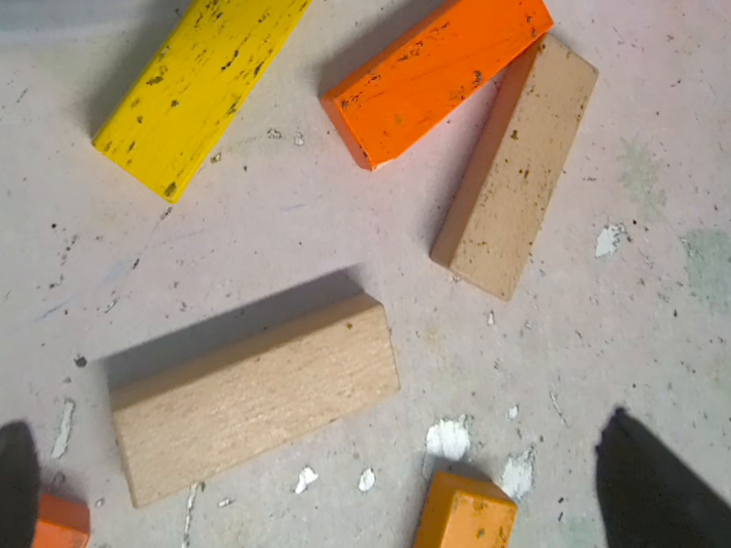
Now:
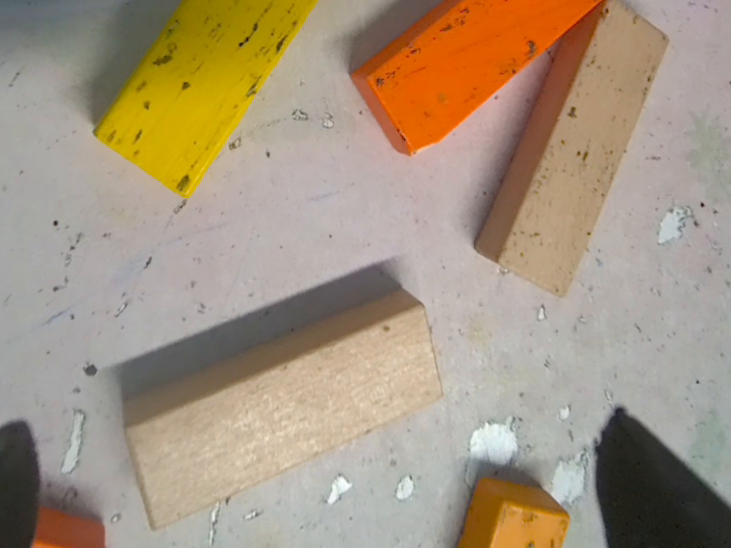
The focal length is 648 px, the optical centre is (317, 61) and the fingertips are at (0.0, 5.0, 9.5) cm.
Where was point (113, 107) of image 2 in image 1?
[110, 120]
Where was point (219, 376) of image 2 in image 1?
[198, 366]
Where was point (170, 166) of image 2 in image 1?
[159, 174]
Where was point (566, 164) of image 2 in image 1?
[509, 181]
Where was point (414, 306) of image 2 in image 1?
[375, 306]
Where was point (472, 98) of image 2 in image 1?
[426, 120]
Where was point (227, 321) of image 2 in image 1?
[206, 319]
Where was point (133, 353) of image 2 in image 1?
[120, 347]
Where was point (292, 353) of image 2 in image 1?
[265, 346]
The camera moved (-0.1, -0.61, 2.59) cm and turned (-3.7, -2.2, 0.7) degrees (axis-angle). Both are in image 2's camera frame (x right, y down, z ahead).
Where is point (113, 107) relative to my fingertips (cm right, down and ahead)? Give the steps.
In image 1: (110, 120)
Lens distortion: small
Without the rotation = (110, 120) rotated by (3.7, 2.2, -0.7) degrees = (138, 80)
Parallax in y = 80 - 107 = -27 px
Pixels from centre = 80 - 61 = 19 px
Depth = (focal length * move down - pixels from centre * move ahead) / parallax = (648 * (-0.61) - 19 * 2.59) / (-27) = (-395.28 - 49.21) / (-27) = -444.49 / (-27) = 16.5 cm
Right of the camera = (x - centre x) * depth / focal length = (113 - 317) * 16.5 / 648 = -5.2 cm
Down from the camera = (y - centre y) * depth / focal length = (107 - 61) * 16.5 / 648 = 1.2 cm
Offset = (right, down, depth) - fingertips = (-5.2, 1.2, 16.5) - (0.0, 5.0, 9.5) = (-5.2, -3.8, 7.0) cm
Would the fingertips close on that exact spot? no
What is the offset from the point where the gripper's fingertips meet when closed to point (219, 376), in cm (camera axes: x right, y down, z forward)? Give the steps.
In image 1: (198, 366)
Lens distortion: small
Without the rotation = (198, 366) rotated by (3.7, 2.2, -0.7) degrees = (230, 316)
Parallax in y = 316 - 376 = -60 px
Pixels from centre = 316 - 61 = 255 px
Depth = (focal length * move down - pixels from centre * move ahead) / parallax = (648 * (-0.61) - 255 * 2.59) / (-60) = (-395.28 - 660.45) / (-60) = -1055.73 / (-60) = 17.6 cm
Right of the camera ~ -2.6 cm
Down from the camera ~ 8.0 cm
Offset = (right, down, depth) - fingertips = (-2.6, 8.0, 17.6) - (0.0, 5.0, 9.5) = (-2.6, 3.0, 8.1) cm
Would the fingertips close on that exact spot? no
